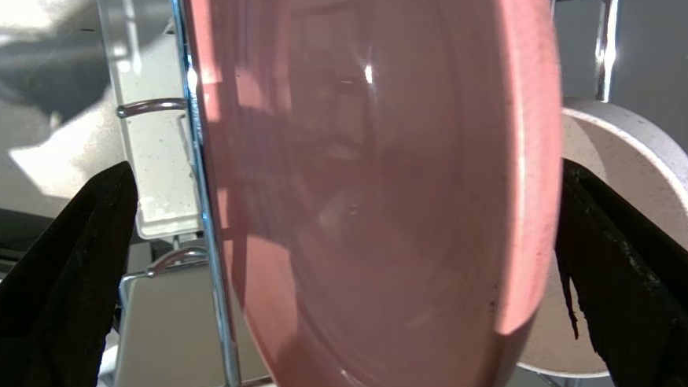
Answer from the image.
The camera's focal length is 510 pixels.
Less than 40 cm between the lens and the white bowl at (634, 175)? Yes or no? yes
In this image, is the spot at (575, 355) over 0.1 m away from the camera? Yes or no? yes
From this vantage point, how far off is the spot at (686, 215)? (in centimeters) approximately 17.4 cm
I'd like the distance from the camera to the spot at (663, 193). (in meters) approximately 0.182 m
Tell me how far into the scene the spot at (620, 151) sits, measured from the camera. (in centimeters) approximately 18.9 cm
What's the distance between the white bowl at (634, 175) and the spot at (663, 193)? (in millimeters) approximately 11 mm
